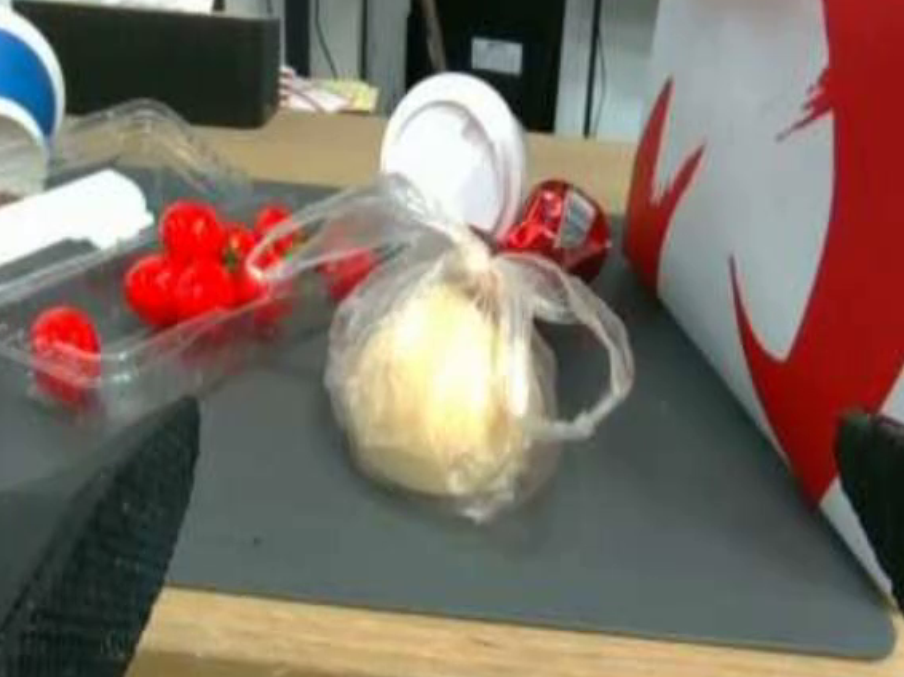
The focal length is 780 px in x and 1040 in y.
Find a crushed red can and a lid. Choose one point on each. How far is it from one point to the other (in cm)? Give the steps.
Crushed red can: at (559, 225), depth ≈ 44.6 cm
Lid: at (454, 142), depth ≈ 46.6 cm
Offset across the image ≈ 7.3 cm
Depth offset = 46.6 − 44.6 = 2.0 cm
Straight-line distance = √(offset across the image² + depth offset²) = √(7.3² + 2.0²) = 7.6 cm
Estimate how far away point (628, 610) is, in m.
0.267
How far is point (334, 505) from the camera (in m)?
0.304
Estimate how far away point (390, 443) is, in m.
0.295
